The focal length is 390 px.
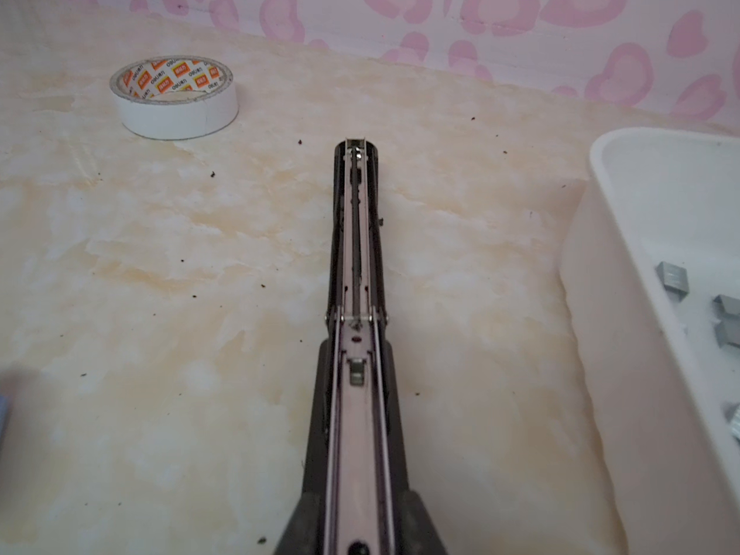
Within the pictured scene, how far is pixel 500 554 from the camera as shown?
131mm

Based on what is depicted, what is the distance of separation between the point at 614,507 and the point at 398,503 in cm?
10.2

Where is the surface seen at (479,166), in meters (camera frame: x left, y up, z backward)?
(-0.081, 0.077, -0.300)

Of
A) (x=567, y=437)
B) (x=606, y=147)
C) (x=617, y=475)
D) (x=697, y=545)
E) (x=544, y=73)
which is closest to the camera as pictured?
(x=697, y=545)

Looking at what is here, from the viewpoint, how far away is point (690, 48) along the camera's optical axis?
1.279 feet

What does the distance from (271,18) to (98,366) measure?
0.45 metres

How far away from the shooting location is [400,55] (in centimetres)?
46.3

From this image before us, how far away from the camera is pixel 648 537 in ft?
0.39

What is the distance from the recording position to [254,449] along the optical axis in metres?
0.15

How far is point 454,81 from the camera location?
0.41 meters

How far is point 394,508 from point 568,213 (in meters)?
0.24

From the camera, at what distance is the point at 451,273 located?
22.0 centimetres

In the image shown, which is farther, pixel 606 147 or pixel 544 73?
pixel 544 73

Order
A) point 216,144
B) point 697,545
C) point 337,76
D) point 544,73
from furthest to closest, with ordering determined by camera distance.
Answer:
point 544,73 > point 337,76 > point 216,144 > point 697,545

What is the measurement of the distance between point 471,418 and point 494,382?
2.1 centimetres

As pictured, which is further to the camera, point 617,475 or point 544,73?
point 544,73

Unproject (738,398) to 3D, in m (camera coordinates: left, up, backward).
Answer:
(-0.162, -0.050, -0.178)

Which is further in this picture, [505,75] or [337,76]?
[505,75]

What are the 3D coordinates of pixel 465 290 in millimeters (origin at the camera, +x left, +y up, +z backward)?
(-51, -7, -213)

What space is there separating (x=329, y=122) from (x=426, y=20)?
199 millimetres

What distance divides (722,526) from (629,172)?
0.17m

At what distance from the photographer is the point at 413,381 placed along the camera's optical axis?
17.2 centimetres

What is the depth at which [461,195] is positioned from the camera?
27.2cm
